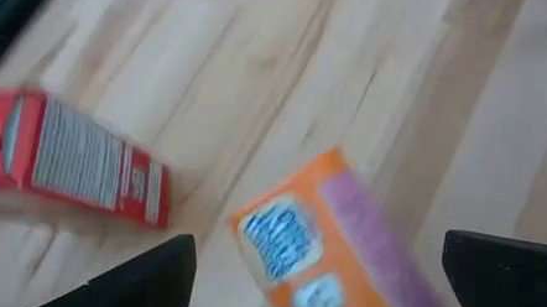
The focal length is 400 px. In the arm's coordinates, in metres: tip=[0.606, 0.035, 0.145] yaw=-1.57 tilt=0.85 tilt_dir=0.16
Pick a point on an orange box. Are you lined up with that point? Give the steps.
Orange box: pixel (352, 290)
Where the gripper would land if lowered straight down: (318, 251)
Error right in the picture: about 0.008 m
Error up in the picture: about -0.011 m
Picture right, in the arm's axes = (cos(yaw), sin(yaw)) = (cos(-1.57), sin(-1.57)) = (0.001, -1.000)
Picture up, in the arm's axes = (-sin(yaw), cos(yaw)) = (1.000, 0.001)
Move = error right * picture right + error up * picture up = 0.008 * (0.001, -1.000) + (-0.011) * (1.000, 0.001) = (-0.011, -0.008) m
Target = tip + move = (0.606, 0.035) + (-0.011, -0.008) = (0.595, 0.027) m
Length of the move = sqrt((-0.011)^2 + (-0.008)^2) = 0.014 m
Lined up (within 0.02 m)? 0.014 < 0.02, so yes
